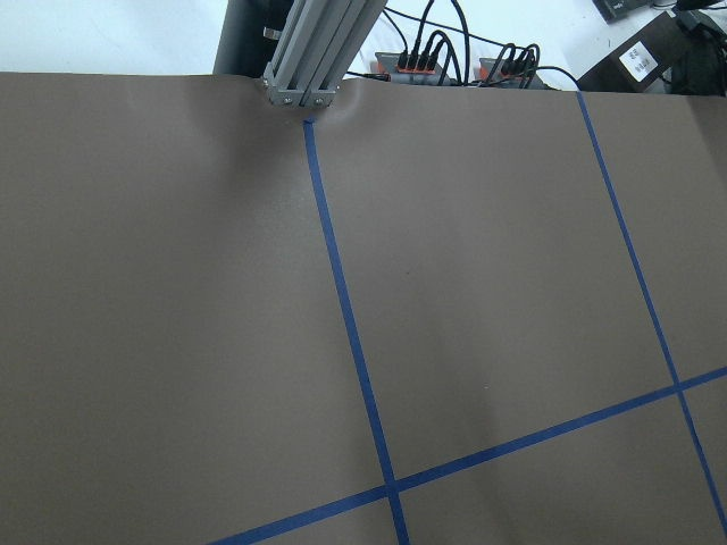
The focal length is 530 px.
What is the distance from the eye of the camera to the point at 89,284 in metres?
0.407

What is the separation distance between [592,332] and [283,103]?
418mm

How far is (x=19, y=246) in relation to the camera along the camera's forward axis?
39.5 centimetres

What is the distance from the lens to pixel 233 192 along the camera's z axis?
47.5cm

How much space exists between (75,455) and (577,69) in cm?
89.0

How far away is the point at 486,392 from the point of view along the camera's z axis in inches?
20.51

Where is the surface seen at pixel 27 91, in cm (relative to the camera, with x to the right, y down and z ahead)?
(-27.5, -15.0, 42.9)

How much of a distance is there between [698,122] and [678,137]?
0.223 feet

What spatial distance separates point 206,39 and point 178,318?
374mm

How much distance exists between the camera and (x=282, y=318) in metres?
0.460

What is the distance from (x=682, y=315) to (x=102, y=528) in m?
0.669

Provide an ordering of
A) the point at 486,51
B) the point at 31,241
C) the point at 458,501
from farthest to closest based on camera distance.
the point at 486,51 > the point at 458,501 > the point at 31,241

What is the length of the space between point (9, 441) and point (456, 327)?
38.1 centimetres

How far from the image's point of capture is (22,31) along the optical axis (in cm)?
54.6

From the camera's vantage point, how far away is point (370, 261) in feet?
1.677

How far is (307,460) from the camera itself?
1.426ft

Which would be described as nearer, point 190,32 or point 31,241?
point 31,241

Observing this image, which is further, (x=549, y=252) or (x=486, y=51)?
(x=486, y=51)

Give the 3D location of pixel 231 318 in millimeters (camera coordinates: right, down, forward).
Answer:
(-111, 37, 443)

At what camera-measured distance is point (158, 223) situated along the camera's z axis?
17.37 inches

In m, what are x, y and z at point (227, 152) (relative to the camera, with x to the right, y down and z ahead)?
(-0.124, -0.112, 0.483)

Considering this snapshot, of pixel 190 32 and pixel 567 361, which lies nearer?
pixel 567 361

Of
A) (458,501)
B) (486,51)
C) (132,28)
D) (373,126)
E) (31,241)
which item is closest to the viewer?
(31,241)
